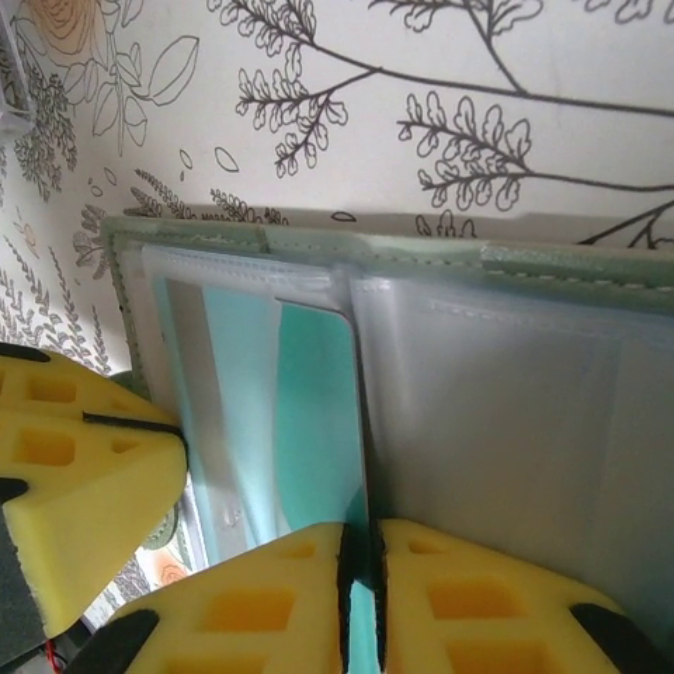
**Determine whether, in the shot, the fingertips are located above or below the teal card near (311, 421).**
below

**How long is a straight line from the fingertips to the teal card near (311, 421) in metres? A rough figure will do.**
about 0.02 metres

